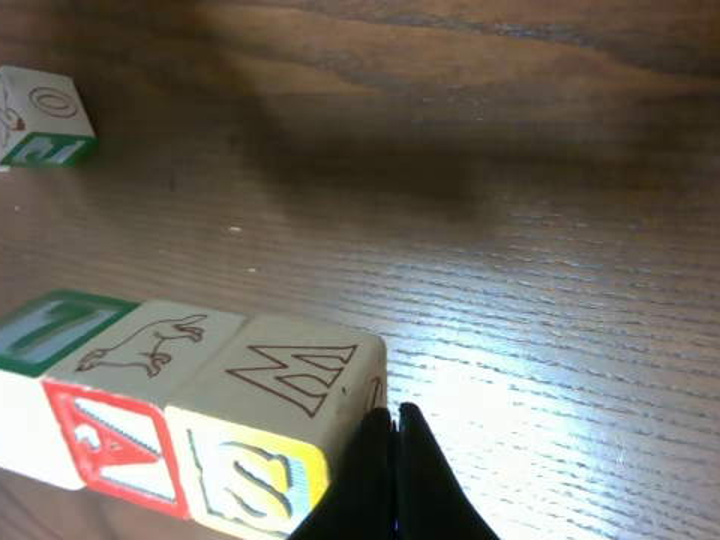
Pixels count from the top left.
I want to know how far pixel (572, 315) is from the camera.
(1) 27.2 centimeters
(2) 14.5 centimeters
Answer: (2) 14.5 centimeters
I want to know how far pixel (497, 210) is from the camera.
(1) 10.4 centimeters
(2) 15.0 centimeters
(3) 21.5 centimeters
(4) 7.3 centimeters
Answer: (2) 15.0 centimeters
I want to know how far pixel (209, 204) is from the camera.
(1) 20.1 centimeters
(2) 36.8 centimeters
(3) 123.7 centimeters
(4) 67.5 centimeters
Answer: (1) 20.1 centimeters
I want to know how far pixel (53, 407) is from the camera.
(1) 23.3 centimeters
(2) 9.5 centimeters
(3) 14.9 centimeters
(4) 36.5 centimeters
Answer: (2) 9.5 centimeters
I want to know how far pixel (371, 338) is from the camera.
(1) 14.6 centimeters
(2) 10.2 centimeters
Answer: (2) 10.2 centimeters
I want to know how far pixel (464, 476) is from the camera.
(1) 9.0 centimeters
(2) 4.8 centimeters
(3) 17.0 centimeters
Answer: (3) 17.0 centimeters
